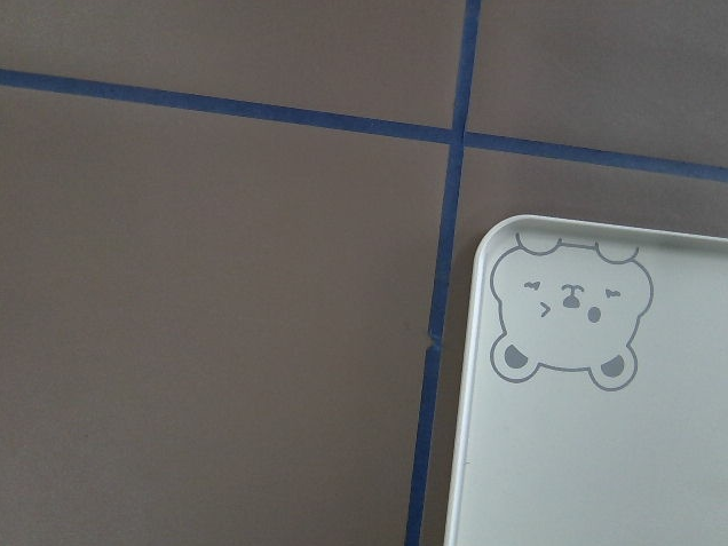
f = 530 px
the surface at 576,387 distance from viewpoint (centimetres) = 35.8
spatial distance the surface at 351,118 to the surface at 661,135 (centimetres) = 21.2
the surface at 351,118 depth from viewpoint (centimetres) = 34.8
the surface at 117,100 z distance from camera (centimetres) = 33.7
